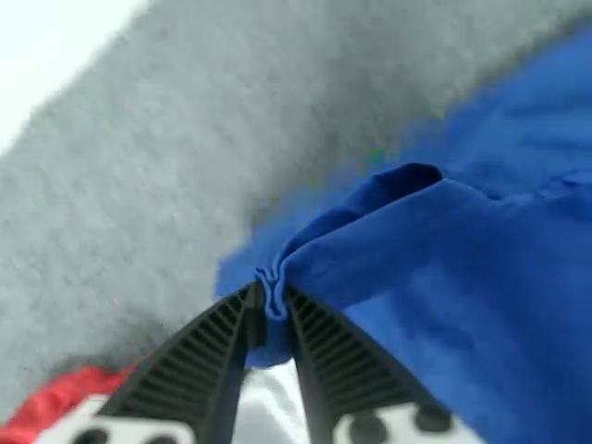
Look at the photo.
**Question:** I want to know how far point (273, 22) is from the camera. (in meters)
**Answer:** 0.277 meters

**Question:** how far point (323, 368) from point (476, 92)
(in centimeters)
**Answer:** 20.9 centimeters

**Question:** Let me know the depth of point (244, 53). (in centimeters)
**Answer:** 28.2 centimeters

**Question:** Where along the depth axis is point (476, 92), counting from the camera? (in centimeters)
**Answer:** 24.3 centimeters

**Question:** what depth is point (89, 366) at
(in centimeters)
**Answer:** 31.4 centimeters

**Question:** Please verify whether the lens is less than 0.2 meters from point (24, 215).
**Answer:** no

